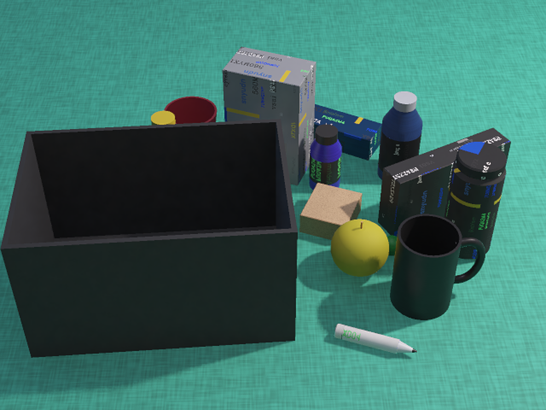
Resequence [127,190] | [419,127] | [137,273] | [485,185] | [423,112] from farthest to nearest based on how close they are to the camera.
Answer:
[423,112], [419,127], [127,190], [485,185], [137,273]

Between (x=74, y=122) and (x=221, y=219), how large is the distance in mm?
339

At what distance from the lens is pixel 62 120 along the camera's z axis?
4.396ft

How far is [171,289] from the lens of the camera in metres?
0.939

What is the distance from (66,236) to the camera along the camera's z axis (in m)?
1.137

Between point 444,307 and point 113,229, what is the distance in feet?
1.410

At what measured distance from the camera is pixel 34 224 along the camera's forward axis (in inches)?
40.20

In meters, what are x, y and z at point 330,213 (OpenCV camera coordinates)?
(0.074, 0.012, 1.130)

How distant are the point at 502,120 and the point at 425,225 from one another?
38.4 centimetres

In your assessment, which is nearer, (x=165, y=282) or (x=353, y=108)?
(x=165, y=282)

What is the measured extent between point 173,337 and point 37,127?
1.617ft

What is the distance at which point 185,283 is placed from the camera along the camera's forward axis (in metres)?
0.935

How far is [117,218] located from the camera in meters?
1.124

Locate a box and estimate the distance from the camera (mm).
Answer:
(328,210), 1135 mm

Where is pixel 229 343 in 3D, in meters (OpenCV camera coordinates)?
(-0.050, 0.159, 1.005)

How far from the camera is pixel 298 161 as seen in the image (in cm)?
119.2

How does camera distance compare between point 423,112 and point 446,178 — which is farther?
point 423,112

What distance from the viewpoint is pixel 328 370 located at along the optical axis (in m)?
0.978
